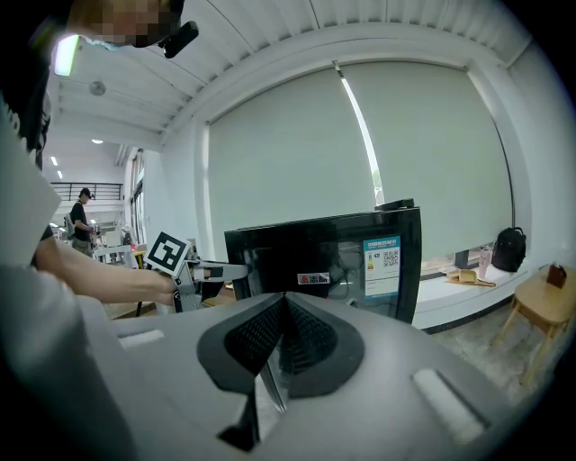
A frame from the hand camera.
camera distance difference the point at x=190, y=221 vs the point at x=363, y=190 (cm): 42.8
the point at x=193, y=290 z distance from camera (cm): 17.4
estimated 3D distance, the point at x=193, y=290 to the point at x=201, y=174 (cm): 157.2
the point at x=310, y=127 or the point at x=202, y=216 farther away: point at x=202, y=216
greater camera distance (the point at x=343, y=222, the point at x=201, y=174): point at x=201, y=174
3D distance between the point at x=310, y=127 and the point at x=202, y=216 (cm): 135.7
